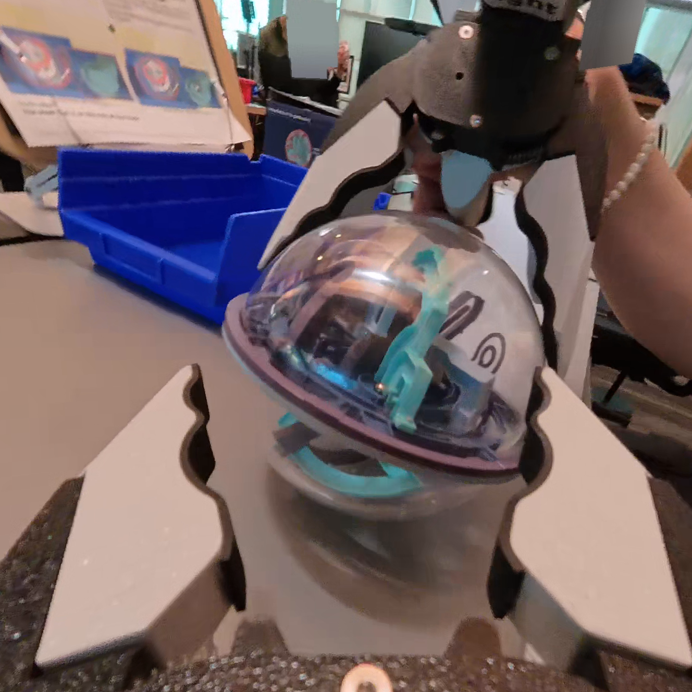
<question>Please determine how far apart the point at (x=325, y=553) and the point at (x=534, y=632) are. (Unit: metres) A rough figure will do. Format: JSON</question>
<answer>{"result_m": 0.17}</answer>
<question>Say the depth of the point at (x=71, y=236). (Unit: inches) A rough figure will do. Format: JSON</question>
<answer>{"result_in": 18}</answer>
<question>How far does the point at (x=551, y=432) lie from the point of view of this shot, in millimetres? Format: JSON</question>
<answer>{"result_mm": 95}</answer>
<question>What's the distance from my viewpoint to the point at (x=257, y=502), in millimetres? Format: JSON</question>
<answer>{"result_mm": 231}</answer>
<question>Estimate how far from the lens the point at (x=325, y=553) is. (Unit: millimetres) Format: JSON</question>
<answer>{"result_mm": 208}</answer>
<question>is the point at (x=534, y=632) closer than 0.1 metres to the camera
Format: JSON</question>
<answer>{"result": true}</answer>
